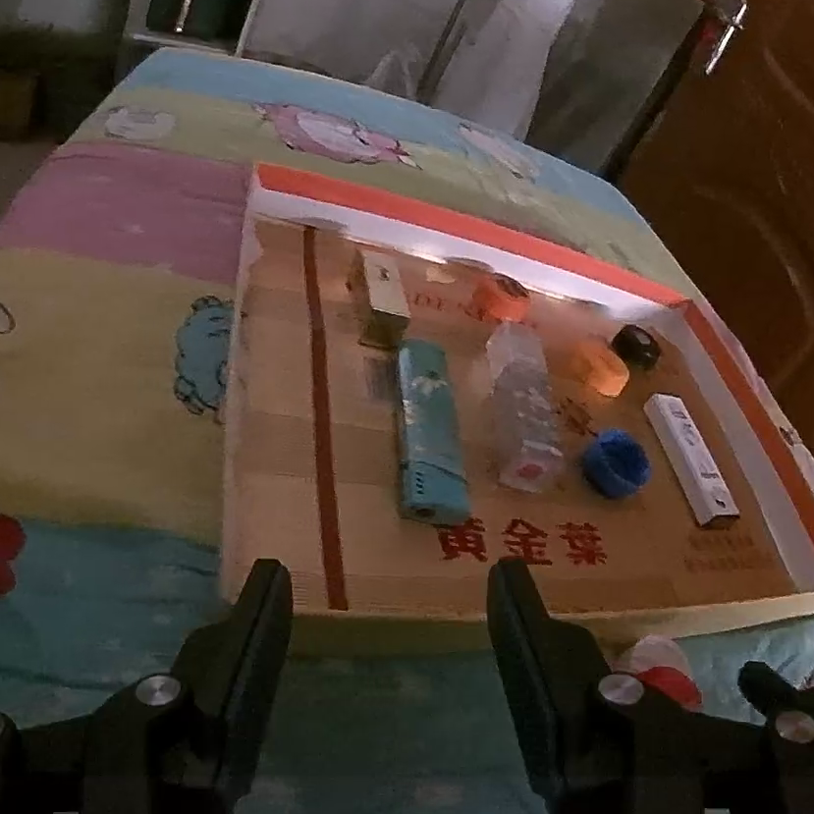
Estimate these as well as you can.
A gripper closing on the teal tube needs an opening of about 2.3 centimetres.
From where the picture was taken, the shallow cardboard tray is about 24.0 centimetres away.
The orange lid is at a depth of 31.3 centimetres.
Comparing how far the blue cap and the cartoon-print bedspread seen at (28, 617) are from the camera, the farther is the blue cap.
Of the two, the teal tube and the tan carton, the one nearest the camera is the teal tube.
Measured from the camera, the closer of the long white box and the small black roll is the long white box.
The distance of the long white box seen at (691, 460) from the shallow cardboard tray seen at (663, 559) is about 6.3 centimetres.
